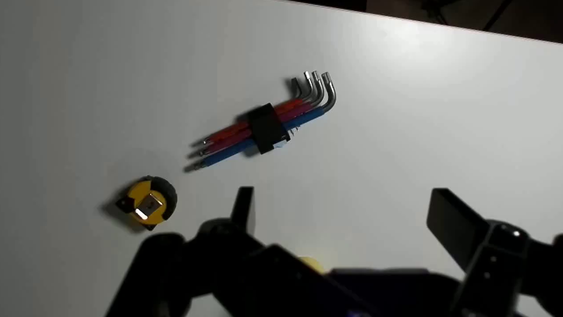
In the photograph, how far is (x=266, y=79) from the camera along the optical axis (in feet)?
1.577

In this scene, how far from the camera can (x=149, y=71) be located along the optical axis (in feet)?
1.487

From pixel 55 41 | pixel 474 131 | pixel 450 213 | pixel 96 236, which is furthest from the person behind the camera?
pixel 474 131

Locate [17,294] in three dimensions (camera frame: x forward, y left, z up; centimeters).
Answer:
(49.3, 39.9, -20.5)

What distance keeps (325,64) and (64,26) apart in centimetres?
35.6

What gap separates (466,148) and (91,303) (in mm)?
667

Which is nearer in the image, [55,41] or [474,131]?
[55,41]

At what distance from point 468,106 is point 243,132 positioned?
37.7 cm

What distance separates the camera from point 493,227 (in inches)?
4.64

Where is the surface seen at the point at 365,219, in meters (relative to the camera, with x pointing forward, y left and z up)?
(0.558, -0.144, -0.105)

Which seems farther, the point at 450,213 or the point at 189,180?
the point at 189,180

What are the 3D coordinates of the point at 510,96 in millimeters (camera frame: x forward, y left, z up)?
(550, -388, 105)

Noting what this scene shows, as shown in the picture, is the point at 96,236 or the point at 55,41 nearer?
the point at 55,41

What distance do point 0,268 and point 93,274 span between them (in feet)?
0.413

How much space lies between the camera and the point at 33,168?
0.457 meters

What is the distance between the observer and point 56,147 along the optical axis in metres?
0.456

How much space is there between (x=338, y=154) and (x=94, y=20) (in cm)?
39.1

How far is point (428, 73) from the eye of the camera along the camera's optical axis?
518 millimetres

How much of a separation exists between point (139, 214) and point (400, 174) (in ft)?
1.362

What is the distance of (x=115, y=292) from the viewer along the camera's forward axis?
1.691ft

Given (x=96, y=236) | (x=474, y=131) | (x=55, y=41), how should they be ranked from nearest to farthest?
(x=55, y=41) → (x=96, y=236) → (x=474, y=131)

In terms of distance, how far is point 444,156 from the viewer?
1.823 feet

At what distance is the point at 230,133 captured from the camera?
0.480m
